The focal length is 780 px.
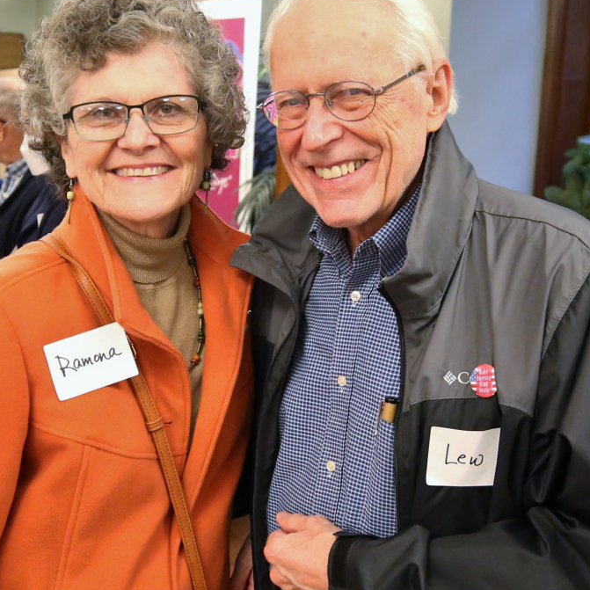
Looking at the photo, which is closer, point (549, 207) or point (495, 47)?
point (549, 207)

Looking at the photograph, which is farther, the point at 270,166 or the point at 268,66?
the point at 270,166

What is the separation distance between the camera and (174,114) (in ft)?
4.38

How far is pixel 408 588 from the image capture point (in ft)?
3.58

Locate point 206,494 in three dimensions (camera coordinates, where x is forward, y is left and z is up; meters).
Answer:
(1.33, 0.15, -0.34)

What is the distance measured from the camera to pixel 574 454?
1034 millimetres

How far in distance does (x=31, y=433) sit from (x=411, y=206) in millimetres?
702

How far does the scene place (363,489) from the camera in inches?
48.6

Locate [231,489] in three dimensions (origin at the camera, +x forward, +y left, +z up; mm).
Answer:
(1378, 113, -346)

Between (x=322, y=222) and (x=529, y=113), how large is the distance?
2.31m

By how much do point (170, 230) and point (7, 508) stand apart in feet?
1.88

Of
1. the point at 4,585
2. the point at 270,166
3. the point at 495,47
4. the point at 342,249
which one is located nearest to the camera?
the point at 4,585

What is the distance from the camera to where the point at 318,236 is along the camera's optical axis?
141 centimetres

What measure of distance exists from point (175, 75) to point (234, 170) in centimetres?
283

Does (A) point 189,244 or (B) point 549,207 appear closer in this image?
(B) point 549,207

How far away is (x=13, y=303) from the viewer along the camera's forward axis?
114cm

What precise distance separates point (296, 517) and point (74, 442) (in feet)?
1.24

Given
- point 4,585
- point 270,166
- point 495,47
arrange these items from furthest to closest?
point 270,166 > point 495,47 > point 4,585

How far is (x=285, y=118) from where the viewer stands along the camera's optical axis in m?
1.31

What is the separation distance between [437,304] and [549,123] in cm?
247

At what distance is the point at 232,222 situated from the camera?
4.24m

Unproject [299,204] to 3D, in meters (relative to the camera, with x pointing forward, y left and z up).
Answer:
(1.48, -0.01, 0.17)

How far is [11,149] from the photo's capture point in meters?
3.65
